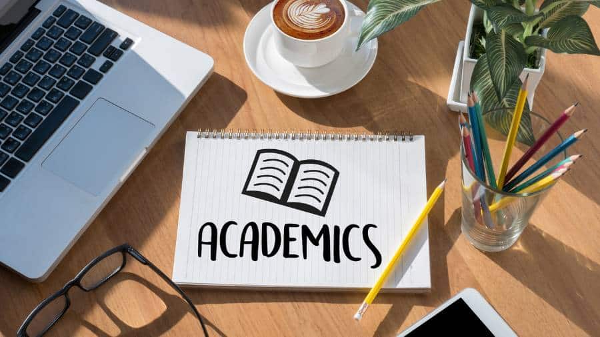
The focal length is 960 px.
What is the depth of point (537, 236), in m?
1.036
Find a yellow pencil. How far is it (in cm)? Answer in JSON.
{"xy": [399, 252], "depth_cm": 101.5}
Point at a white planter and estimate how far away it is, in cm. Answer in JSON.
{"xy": [470, 64], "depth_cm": 103.1}
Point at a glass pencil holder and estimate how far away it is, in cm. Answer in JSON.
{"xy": [498, 204], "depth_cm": 95.6}
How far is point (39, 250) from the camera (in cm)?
103.5
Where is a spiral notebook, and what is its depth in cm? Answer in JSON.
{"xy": [301, 211], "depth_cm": 105.3}
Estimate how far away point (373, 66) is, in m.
1.155
